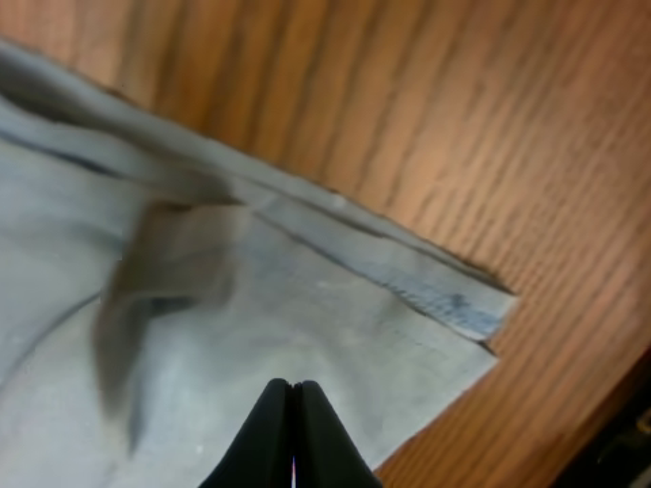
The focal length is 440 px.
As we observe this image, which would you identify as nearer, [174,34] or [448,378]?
[174,34]

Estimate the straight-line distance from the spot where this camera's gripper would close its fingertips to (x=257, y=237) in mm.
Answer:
44

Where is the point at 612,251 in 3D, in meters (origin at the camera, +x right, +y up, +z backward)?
(0.087, -0.002, -0.140)

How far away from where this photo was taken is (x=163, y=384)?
133 mm

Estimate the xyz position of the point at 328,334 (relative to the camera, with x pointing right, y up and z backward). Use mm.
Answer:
(1, -27, -134)

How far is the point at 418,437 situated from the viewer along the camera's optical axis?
0.163 metres

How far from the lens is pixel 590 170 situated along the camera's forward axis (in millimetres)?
127

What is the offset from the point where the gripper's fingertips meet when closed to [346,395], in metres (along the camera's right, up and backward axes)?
(0.014, -0.015, -0.049)

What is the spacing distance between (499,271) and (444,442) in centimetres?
7.3

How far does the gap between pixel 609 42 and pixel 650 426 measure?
0.141 m

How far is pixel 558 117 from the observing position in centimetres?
11.8

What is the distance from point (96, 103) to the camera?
97mm

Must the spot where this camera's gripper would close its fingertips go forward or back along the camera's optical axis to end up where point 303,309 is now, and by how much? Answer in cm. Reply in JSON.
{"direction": "forward", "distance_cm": 3.4}

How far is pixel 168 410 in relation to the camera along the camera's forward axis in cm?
13.8

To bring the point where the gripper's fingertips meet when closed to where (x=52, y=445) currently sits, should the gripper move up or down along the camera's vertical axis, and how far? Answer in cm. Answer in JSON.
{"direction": "down", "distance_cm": 3.2}

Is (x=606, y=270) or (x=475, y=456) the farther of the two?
(x=475, y=456)

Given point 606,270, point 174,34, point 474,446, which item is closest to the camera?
point 174,34

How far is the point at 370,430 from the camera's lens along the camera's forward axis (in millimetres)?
152

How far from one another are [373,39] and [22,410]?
0.485ft

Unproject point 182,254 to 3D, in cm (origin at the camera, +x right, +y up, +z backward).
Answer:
(-3.8, -0.3, -11.5)

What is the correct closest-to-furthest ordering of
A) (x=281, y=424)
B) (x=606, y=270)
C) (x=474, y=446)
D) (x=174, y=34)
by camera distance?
(x=281, y=424), (x=174, y=34), (x=606, y=270), (x=474, y=446)

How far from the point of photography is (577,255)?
0.139 metres

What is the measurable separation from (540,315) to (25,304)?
15.4cm

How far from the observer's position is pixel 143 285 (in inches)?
4.53

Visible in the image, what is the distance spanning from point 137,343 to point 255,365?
0.036 m

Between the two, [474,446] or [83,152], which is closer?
[83,152]

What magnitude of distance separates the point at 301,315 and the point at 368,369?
30mm
